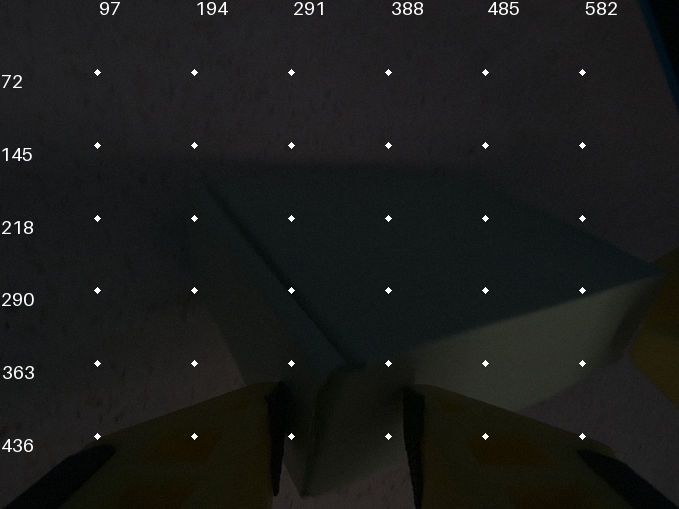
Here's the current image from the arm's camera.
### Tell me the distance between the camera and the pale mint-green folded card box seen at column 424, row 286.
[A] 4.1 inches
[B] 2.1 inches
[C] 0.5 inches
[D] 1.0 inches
A

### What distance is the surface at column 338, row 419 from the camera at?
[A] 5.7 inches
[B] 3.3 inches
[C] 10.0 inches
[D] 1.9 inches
B

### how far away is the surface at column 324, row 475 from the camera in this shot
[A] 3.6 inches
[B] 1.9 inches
A

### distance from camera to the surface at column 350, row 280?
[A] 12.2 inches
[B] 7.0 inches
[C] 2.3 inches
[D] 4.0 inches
D

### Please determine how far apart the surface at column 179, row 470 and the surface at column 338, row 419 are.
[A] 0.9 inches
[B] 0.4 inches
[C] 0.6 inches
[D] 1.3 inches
D

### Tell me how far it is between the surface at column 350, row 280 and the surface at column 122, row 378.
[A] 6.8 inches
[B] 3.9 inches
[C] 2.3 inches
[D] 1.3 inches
B

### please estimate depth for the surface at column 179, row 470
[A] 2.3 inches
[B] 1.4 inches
A

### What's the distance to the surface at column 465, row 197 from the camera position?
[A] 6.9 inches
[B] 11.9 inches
A

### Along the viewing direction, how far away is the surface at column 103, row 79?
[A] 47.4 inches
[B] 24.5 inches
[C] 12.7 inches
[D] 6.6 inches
D

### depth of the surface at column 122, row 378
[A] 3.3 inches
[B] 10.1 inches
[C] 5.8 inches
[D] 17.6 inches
C

